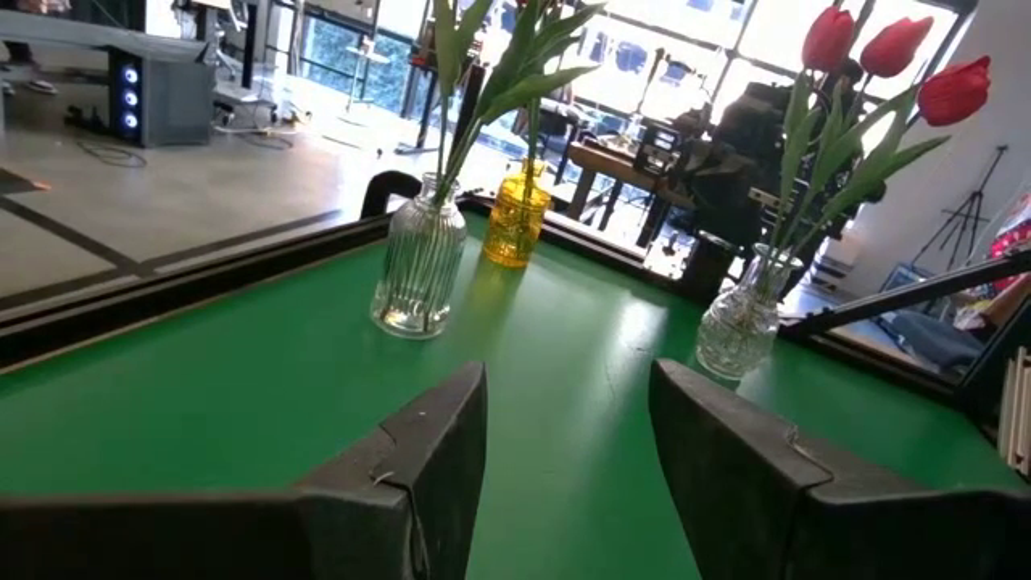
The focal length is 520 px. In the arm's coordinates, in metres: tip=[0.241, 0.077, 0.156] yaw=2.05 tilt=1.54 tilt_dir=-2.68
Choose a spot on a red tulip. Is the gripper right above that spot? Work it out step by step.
Red tulip: at (954, 91)
Going straight down, the gripper lands: below the image
Error right in the image ≈ 0.267 m
Error up in the image ≈ 0.300 m
Image right, in the arm's axes = (cos(yaw), sin(yaw)) = (cos(2.05), sin(2.05)) = (-0.461, 0.887)
Image up, in the arm's axes = (-sin(yaw), cos(yaw)) = (-0.887, -0.461)
Move = error right × image right + error up × image up = 0.267 × (-0.461, 0.887) + 0.300 × (-0.887, -0.461) = (-0.389, 0.099) m
New position = tip + move = (0.241, 0.077) + (-0.389, 0.099) = (-0.148, 0.176) m
Distance to move = √((-0.389)² + 0.099²) = 0.401 m
Lined up (within 0.02 m)? 0.401 ≥ 0.02, so no
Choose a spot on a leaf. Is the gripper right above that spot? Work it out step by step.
Leaf: at (535, 86)
Going straight down, the gripper lands: below the image
Error right in the image ≈ -0.017 m
Error up in the image ≈ 0.313 m
Image right, in the arm's axes = (cos(yaw), sin(yaw)) = (cos(2.05), sin(2.05)) = (-0.461, 0.887)
Image up, in the arm's axes = (-sin(yaw), cos(yaw)) = (-0.887, -0.461)
Move = error right × image right + error up × image up = -0.017 × (-0.461, 0.887) + 0.313 × (-0.887, -0.461) = (-0.270, -0.159) m
New position = tip + move = (0.241, 0.077) + (-0.270, -0.159) = (-0.029, -0.082) m
Distance to move = √((-0.270)² + (-0.159)²) = 0.313 m
Lined up (within 0.02 m)? 0.313 ≥ 0.02, so no
